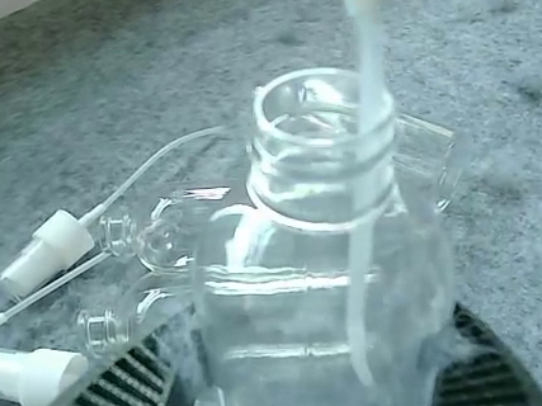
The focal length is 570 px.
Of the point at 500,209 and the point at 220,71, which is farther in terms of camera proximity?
the point at 220,71

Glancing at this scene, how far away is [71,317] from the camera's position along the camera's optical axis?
23.3 cm

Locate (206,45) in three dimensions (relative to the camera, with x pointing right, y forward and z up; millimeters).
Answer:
(-45, 400, 110)

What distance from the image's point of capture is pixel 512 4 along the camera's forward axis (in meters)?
0.417

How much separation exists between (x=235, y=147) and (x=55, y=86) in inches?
5.59

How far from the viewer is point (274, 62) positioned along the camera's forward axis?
37.8cm

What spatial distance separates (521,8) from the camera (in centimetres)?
41.3

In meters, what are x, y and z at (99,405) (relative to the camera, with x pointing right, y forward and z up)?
(-0.030, 0.096, -0.035)

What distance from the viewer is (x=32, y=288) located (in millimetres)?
237

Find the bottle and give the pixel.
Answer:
(314, 302)

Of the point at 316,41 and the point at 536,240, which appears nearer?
the point at 536,240

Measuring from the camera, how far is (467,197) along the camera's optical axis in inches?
10.89

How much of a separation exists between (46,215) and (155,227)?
0.058 meters

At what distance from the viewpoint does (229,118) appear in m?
0.333

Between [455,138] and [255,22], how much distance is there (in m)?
0.185

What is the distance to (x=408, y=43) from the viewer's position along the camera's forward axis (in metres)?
0.385

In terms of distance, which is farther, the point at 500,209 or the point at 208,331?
the point at 500,209

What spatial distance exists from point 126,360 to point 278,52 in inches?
12.19
